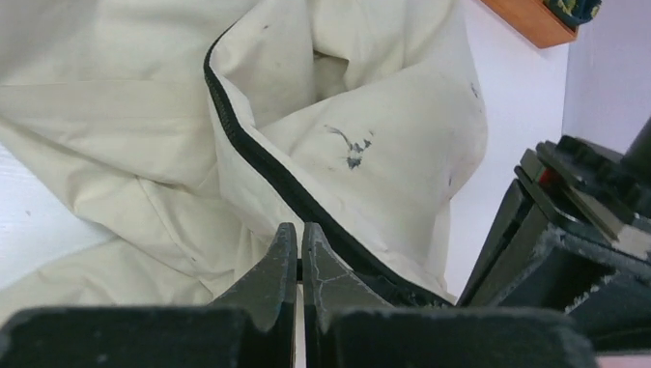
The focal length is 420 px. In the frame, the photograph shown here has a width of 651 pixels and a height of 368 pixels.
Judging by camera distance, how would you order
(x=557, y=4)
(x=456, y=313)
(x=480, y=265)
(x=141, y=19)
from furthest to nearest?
(x=557, y=4), (x=141, y=19), (x=480, y=265), (x=456, y=313)

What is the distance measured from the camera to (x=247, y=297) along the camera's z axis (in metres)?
0.081

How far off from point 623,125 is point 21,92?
2.297 feet

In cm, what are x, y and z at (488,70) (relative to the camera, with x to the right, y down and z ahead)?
(20.6, -14.4, 53.9)

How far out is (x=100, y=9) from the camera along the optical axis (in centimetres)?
25.3

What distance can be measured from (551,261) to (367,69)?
231mm

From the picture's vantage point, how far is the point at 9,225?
0.268m

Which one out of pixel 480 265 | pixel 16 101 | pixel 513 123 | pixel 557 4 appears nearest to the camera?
pixel 480 265

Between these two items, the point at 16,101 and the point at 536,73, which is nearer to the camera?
the point at 16,101

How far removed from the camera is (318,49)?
13.36 inches

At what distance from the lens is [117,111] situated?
0.268 m

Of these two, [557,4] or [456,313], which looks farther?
[557,4]

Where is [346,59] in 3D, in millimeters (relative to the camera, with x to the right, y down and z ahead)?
(16, -98, 331)

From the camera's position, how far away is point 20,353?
3.1cm

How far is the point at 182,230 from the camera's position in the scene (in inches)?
11.87

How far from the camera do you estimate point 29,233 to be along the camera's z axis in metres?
0.275

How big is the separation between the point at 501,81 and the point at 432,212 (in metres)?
0.359

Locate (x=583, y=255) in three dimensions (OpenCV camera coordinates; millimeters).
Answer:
(80, 22, 132)

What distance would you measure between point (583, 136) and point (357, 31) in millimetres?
478

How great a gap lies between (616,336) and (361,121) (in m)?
0.169

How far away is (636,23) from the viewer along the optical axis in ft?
1.973

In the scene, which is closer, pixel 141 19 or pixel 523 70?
pixel 141 19

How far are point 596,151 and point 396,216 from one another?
123 millimetres
